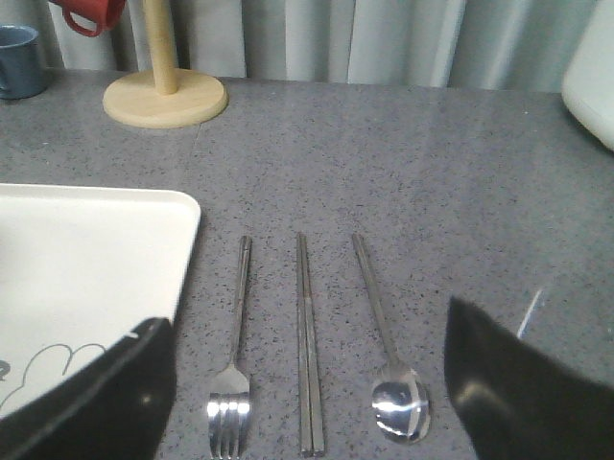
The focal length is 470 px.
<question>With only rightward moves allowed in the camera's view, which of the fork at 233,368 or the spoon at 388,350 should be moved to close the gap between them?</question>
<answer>the fork</answer>
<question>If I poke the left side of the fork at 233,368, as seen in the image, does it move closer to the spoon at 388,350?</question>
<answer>yes</answer>
